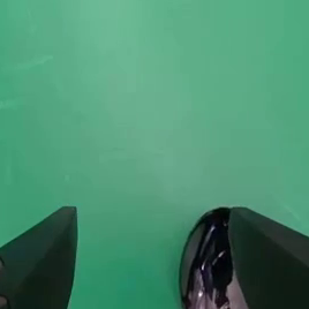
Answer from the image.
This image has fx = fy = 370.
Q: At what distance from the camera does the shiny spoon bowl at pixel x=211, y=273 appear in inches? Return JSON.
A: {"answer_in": 6.2}
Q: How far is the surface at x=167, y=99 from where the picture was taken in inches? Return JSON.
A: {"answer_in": 7.8}
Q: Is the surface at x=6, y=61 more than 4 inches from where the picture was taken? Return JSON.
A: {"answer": true}
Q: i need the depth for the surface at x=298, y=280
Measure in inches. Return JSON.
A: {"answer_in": 2.9}
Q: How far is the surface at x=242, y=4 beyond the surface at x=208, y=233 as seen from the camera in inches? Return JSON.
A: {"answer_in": 2.3}
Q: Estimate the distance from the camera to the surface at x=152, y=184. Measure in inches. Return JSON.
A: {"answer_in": 7.4}
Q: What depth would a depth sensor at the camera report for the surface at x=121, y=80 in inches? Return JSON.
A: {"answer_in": 7.9}
